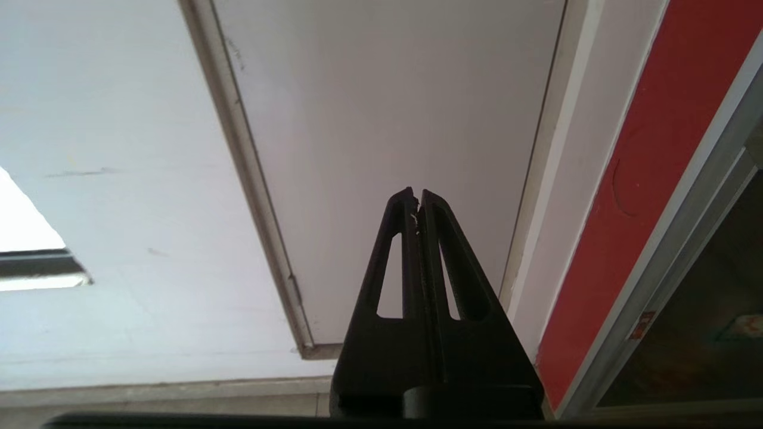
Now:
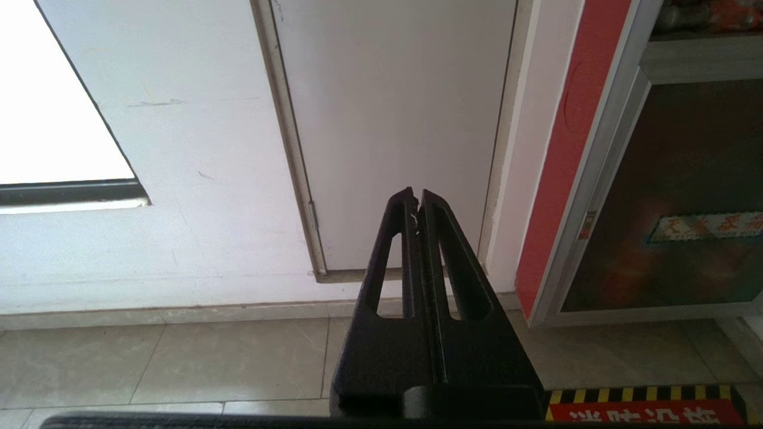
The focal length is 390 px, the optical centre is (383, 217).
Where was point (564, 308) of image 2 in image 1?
[601, 404]
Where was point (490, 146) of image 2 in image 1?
[513, 214]
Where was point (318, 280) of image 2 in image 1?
[304, 356]
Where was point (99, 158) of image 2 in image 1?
[26, 229]
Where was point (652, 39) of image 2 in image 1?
out of view
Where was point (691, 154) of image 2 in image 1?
out of view
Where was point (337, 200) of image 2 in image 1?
[323, 274]
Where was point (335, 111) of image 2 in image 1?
[318, 176]
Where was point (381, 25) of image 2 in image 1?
[374, 73]
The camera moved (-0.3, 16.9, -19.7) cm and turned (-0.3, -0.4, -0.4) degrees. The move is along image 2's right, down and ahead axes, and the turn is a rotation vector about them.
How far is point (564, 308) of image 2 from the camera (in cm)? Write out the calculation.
Same point in image 1: (601, 404)
Lens distortion: small
With the camera's turn undone = (601, 404) rotated by (0.3, 0.4, 0.4) degrees = (603, 404)
Parallax in y = 404 - 308 = 96 px
Pixels from centre = 404 - 217 = 187 px
Depth = (focal length * move down - pixels from centre * move ahead) / parallax = (390 * 16.9 - 187 * (-19.7)) / 96 = (6591 - (-3683.9)) / 96 = 10274.9 / 96 = 107.0 cm
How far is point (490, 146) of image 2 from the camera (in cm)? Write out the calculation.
Same point in image 1: (513, 214)
Lens distortion: small
With the camera's turn undone = (513, 214) rotated by (0.3, 0.4, 0.4) degrees = (516, 213)
Parallax in y = 213 - 146 = 67 px
Pixels from centre = 213 - 217 = -4 px
Depth = (focal length * move down - pixels from centre * move ahead) / parallax = (390 * 16.9 - (-4) * (-19.7)) / 67 = (6591 - 78.8) / 67 = 6512.2 / 67 = 97.2 cm
